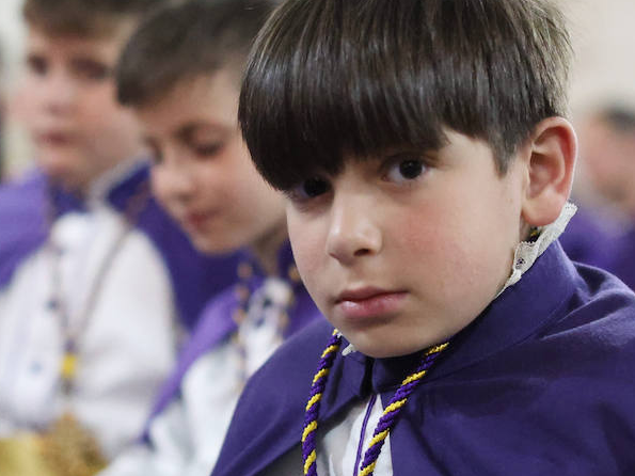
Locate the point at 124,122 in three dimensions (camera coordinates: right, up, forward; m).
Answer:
(-0.32, 0.19, 2.49)

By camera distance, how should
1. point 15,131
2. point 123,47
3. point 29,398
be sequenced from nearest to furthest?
point 123,47
point 29,398
point 15,131

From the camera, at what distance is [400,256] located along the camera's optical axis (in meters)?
1.20

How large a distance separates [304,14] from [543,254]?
300mm

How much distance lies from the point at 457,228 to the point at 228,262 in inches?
46.0

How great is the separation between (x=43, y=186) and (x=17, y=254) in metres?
0.14

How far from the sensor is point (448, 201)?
47.4 inches

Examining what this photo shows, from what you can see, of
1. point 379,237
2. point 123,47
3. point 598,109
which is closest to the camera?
point 379,237

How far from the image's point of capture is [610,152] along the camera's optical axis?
603 cm

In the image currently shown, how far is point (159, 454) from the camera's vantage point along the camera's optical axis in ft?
6.57

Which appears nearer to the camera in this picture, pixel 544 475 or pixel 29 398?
pixel 544 475

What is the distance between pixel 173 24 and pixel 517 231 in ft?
2.71

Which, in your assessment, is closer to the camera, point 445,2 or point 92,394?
point 445,2

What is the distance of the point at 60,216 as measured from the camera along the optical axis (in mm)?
2595

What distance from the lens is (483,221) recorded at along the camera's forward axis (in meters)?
1.23

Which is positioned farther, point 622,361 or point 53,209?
point 53,209

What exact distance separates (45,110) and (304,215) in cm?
128

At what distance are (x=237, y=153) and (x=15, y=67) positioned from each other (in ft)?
18.7

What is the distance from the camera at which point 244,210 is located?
1.90 m

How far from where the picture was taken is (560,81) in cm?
131

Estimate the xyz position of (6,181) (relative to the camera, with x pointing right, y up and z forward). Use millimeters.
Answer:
(-653, 119, 3098)

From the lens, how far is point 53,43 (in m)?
2.41

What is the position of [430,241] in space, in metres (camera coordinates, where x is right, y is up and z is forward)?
(0.09, 0.00, 1.21)
